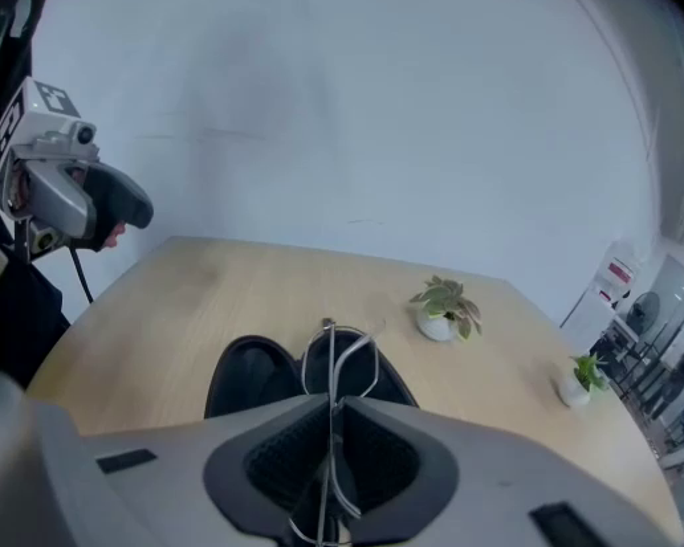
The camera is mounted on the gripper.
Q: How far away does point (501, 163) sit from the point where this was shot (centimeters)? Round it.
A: 47 cm
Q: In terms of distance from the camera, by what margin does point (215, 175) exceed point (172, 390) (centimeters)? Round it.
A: 27 cm
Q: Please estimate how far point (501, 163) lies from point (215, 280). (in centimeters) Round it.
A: 78 cm
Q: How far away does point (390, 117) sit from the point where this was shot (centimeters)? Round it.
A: 39 cm
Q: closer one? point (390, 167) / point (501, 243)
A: Point (390, 167)
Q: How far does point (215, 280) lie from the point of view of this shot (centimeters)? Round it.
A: 27 cm
